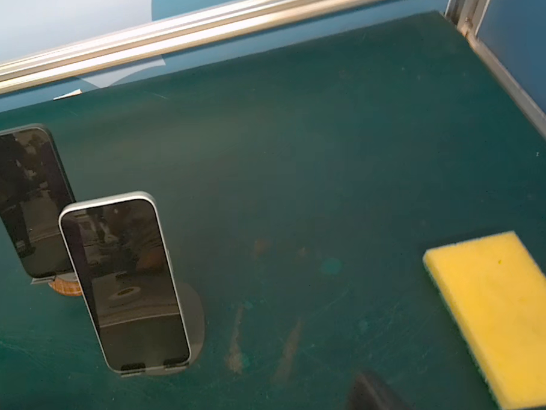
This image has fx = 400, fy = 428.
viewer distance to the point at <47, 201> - 0.32m
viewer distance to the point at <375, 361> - 0.38m
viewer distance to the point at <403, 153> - 0.48m
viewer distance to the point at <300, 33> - 0.58m
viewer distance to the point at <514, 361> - 0.36m
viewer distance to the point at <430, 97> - 0.52m
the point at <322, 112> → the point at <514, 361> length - 0.29m
